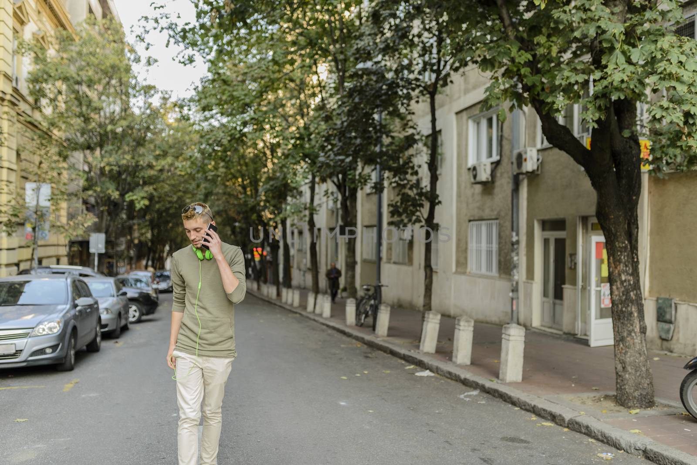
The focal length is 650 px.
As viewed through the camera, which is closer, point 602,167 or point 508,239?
point 602,167

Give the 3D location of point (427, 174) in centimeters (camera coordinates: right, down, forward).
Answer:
(273, -199, 2230)

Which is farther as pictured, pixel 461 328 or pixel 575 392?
pixel 461 328

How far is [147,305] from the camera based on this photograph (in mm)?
21094

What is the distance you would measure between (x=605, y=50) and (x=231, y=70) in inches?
702

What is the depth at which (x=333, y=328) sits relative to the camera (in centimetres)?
1809

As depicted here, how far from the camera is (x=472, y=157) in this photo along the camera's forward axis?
1941cm

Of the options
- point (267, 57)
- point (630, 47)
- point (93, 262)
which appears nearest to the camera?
point (630, 47)

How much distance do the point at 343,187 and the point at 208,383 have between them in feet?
58.8

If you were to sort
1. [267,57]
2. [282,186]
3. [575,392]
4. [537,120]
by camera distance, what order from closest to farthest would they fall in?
[575,392] → [537,120] → [267,57] → [282,186]

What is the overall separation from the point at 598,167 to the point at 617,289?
4.78 feet

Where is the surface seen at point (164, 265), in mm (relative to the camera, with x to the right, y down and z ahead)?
(-21767, 3890, 76375)

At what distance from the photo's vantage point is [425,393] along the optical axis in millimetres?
8852

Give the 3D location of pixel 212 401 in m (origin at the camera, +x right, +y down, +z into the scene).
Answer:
(-0.93, 1.15, 4.39)

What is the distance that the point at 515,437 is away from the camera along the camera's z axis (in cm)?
655

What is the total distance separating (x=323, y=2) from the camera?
1273cm

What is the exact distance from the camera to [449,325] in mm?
17469

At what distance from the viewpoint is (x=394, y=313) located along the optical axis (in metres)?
22.1

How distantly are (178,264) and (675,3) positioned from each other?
6073mm

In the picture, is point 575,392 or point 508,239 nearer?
point 575,392

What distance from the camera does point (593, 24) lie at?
673 cm

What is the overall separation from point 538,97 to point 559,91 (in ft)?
1.61

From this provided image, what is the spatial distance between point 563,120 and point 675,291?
4952mm
